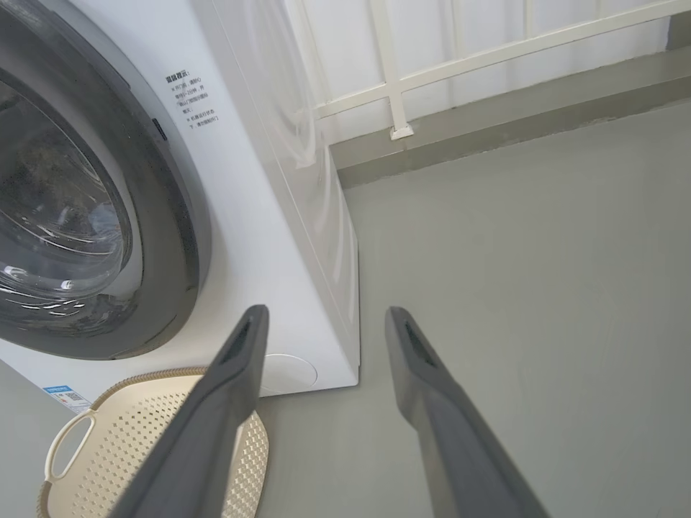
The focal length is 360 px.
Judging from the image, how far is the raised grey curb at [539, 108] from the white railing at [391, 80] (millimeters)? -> 411 mm
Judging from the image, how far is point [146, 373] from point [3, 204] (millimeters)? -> 310 mm
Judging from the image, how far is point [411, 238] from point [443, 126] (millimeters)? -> 464 mm
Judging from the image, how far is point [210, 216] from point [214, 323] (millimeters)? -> 170 mm
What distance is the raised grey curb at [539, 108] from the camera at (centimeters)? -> 99.6 cm
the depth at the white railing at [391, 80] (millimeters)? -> 993 mm
